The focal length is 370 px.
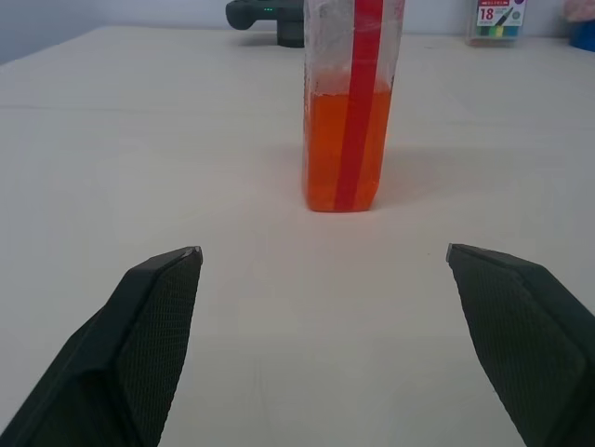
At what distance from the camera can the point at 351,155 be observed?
19.2cm

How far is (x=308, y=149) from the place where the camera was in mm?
194

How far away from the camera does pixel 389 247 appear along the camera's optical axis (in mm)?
182

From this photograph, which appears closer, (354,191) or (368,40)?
(368,40)

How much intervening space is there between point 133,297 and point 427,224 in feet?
0.536

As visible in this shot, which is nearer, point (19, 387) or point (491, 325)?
point (491, 325)

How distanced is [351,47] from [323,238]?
0.298 ft

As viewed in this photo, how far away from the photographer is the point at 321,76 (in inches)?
6.74

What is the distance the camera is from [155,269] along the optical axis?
3.03 inches

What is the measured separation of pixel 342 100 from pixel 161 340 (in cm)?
14.2

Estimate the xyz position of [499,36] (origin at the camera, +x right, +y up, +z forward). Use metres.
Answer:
(0.302, 0.284, 0.540)

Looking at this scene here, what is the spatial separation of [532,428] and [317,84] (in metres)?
0.153

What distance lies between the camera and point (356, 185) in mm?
203

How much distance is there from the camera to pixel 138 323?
0.064 m

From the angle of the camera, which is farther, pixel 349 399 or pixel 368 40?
pixel 368 40

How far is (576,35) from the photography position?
21.93 inches

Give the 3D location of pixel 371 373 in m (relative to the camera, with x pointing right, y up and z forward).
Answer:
(0.025, -0.050, 0.124)

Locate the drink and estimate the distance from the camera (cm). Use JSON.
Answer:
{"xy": [343, 149], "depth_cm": 19.0}
